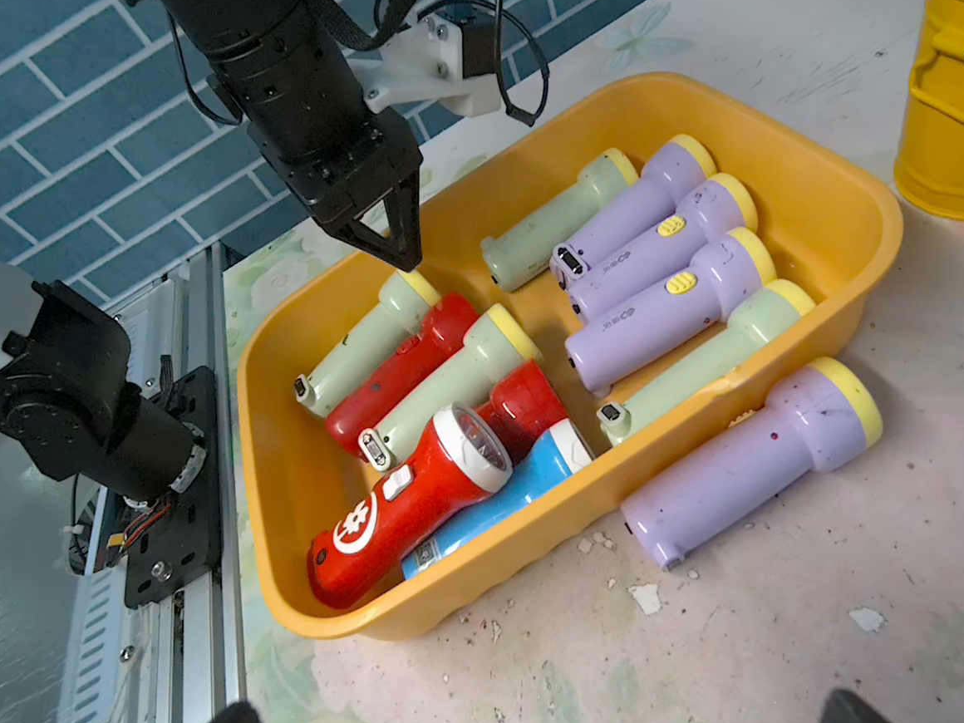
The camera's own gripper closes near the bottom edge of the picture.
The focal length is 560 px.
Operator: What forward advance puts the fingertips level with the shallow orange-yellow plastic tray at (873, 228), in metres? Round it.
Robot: 0.21 metres
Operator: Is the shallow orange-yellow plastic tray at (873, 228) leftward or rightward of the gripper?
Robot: right
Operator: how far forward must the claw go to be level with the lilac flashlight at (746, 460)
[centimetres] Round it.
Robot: 16 centimetres
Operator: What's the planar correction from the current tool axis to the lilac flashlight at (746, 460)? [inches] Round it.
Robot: right by 4 inches and down by 2 inches
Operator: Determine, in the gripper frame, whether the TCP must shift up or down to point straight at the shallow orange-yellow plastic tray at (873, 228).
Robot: up
